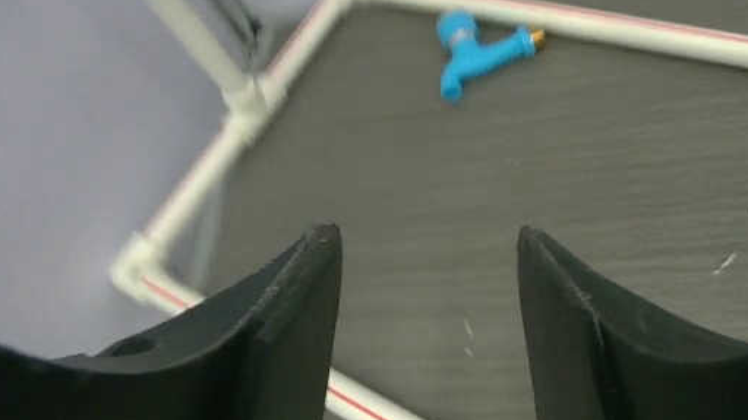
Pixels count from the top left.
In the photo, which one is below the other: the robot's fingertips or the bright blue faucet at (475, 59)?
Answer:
The robot's fingertips
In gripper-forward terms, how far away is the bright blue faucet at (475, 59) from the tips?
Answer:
341 millimetres
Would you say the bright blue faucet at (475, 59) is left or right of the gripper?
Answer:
Right
